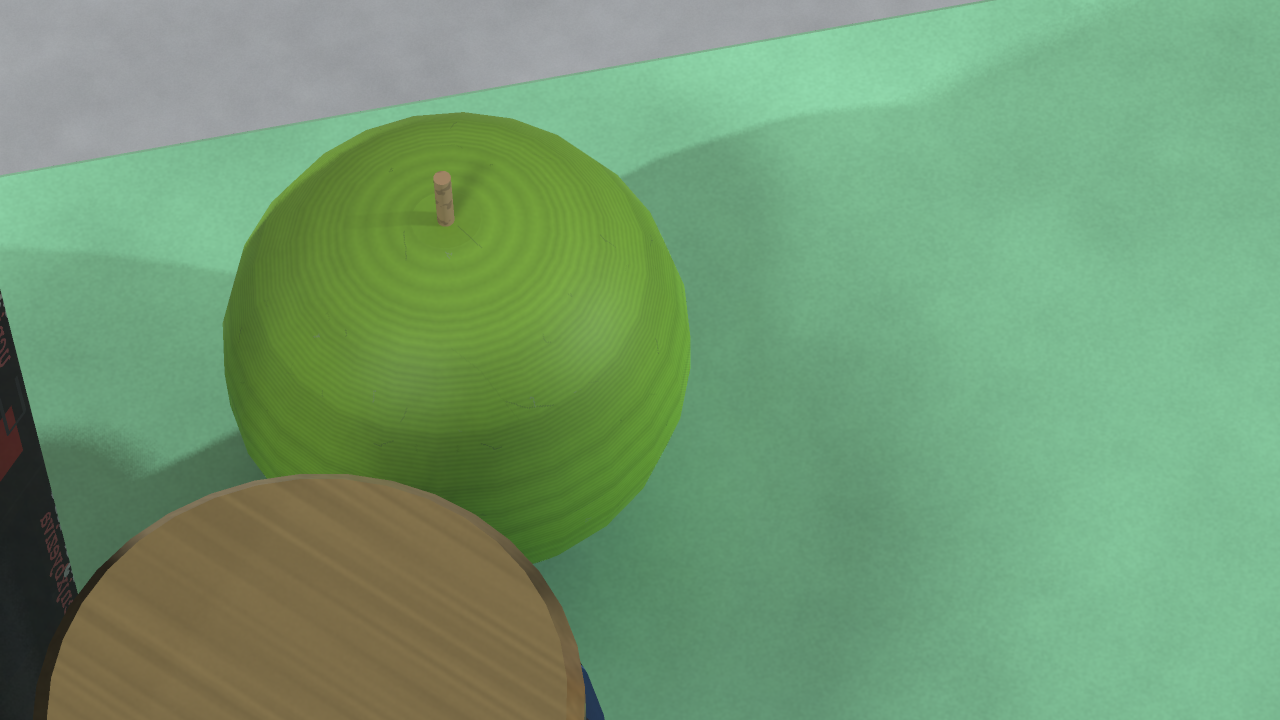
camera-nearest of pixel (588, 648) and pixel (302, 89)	pixel (588, 648)
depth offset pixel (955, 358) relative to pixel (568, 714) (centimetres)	18.1
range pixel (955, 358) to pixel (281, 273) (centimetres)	11.9
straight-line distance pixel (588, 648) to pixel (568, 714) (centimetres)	15.3
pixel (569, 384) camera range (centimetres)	57.9
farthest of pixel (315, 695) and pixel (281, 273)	pixel (281, 273)
